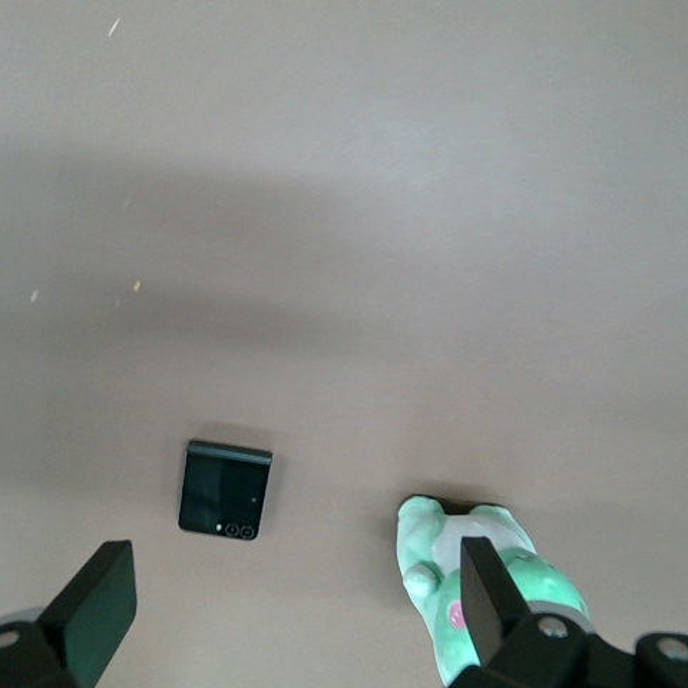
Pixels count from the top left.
finger-to-plush at pixel (432, 533) gap: 31.1 centimetres
